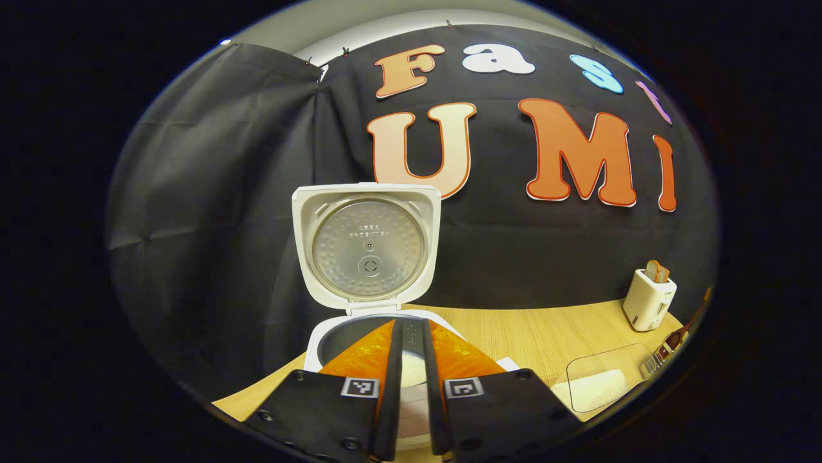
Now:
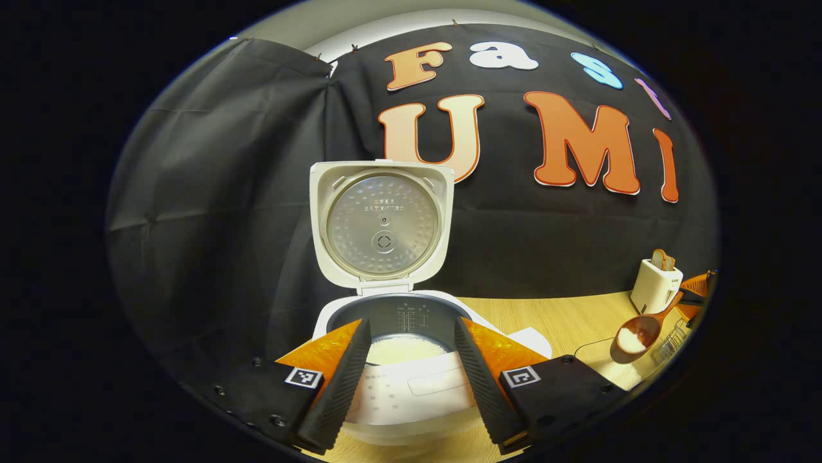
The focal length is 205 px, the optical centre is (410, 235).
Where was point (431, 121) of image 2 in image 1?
[420, 131]
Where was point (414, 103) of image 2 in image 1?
[403, 112]
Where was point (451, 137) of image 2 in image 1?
[441, 149]
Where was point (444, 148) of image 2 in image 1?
[433, 161]
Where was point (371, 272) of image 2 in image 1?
[359, 294]
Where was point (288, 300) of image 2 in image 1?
[283, 312]
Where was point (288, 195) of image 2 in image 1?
[278, 208]
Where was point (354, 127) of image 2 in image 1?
[343, 136]
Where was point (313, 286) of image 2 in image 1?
[306, 302]
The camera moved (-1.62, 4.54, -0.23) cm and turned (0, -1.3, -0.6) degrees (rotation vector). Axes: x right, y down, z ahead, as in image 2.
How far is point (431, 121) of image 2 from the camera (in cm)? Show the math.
Match in image 1: (420, 131)
Lens distortion: too large to triangulate
Estimated depth ≈ 49.3 cm
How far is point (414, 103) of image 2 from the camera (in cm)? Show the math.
Match in image 1: (403, 112)
Lens distortion: too large to triangulate
Estimated depth ≈ 50.4 cm
